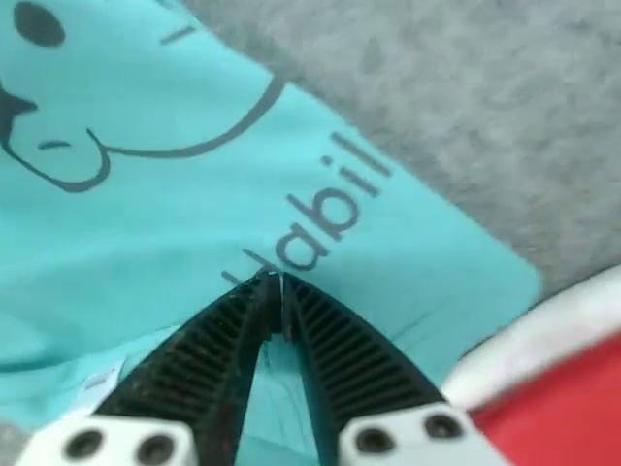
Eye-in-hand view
Operator: Give me the depth of the teal shirt at x=147, y=223. I need it in centimetres.
Robot: approx. 13.8 cm
Operator: Taking 6 cm as the threshold, is the point at x=440, y=266 beyond it from the camera?
Robot: yes
Operator: What distance separates the point at x=260, y=119 from the teal shirt at x=147, y=223 in centimetres?
Robot: approx. 4.8 cm
Operator: Which lies at the greater depth: the point at x=199, y=135 or the point at x=176, y=406?
Robot: the point at x=199, y=135
